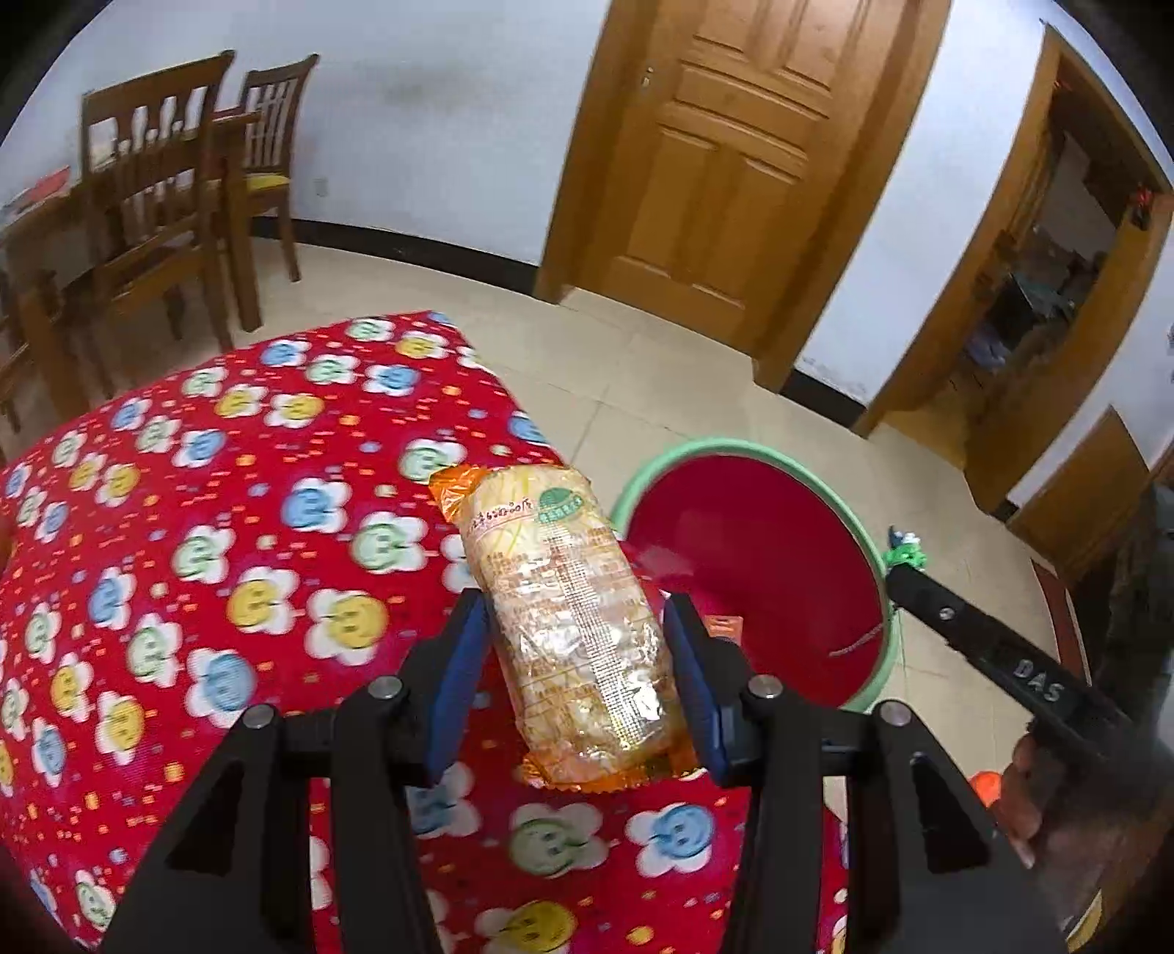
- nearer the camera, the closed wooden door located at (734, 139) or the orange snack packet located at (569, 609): the orange snack packet
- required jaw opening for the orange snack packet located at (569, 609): 4.0 cm
